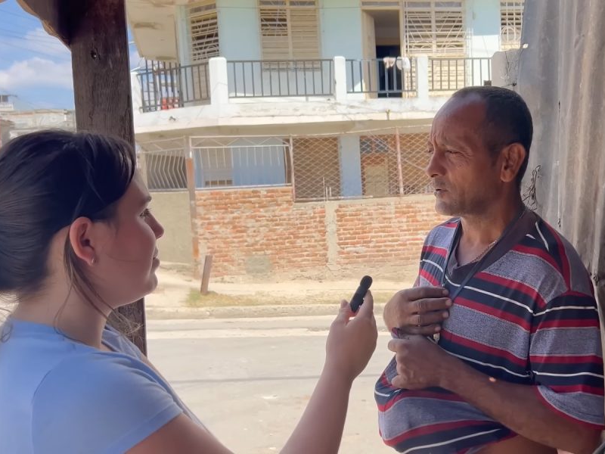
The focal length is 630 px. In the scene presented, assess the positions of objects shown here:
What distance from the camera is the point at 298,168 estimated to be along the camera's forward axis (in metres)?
12.9

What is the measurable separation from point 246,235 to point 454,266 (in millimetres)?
9373

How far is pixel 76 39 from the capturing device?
201 cm

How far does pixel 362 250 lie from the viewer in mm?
10982

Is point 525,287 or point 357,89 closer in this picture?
point 525,287

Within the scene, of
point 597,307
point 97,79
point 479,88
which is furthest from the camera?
point 97,79

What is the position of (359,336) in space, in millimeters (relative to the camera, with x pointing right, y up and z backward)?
(121, -231, -1322)

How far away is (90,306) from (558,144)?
154 centimetres

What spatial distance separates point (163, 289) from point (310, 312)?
277 cm

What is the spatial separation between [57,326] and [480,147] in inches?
41.7

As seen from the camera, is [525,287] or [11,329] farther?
[525,287]

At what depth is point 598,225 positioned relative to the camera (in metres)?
1.37

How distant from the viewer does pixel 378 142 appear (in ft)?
41.8

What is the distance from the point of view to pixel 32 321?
1129mm

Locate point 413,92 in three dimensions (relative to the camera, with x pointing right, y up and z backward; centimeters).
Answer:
(238, 288, -1336)

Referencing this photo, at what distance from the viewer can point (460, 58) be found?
12686mm

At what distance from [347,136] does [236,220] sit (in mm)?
3068

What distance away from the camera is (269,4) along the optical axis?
1272cm

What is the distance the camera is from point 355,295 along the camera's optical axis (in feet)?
4.75

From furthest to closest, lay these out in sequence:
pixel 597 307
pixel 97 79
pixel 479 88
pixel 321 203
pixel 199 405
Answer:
pixel 321 203
pixel 199 405
pixel 97 79
pixel 479 88
pixel 597 307

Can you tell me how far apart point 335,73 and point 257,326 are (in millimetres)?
5615

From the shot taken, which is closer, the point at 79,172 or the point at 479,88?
the point at 79,172

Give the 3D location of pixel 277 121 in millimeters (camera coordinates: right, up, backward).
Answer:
(-464, 2005, -11950)
